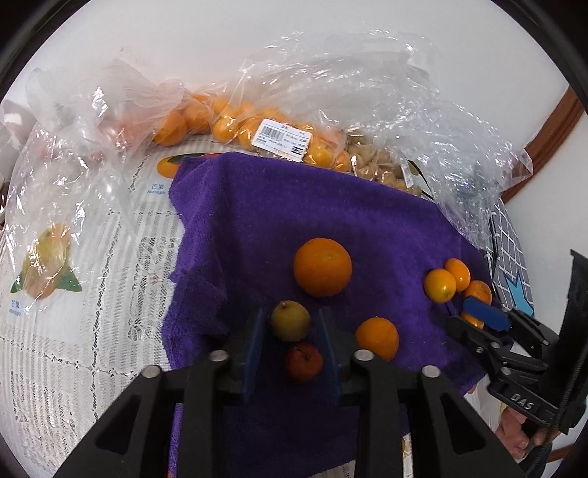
Camera-to-spot at (178, 374) range?
A) 6.9 cm B) 11.4 cm
A
When you look at this photo, can you tell me which of the two, the spot at (208, 103) or the spot at (229, 226), is positioned farther away from the camera that took it?
A) the spot at (229, 226) B) the spot at (208, 103)
B
Which is further into the scene, the spot at (205, 316) or the spot at (267, 94)?
A) the spot at (205, 316) B) the spot at (267, 94)
B
Depth to the spot at (241, 434), please.
A) 9.1 cm B) 1.9 cm C) 19.7 cm D) 4.2 cm
A
Need depth of the spot at (343, 220) from the camera.
A) 42.0 cm B) 20.9 cm C) 29.6 cm
B
Estimate the distance that separates the spot at (205, 316) and the spot at (178, 374).
A) 1.3 cm B) 2.9 cm
B
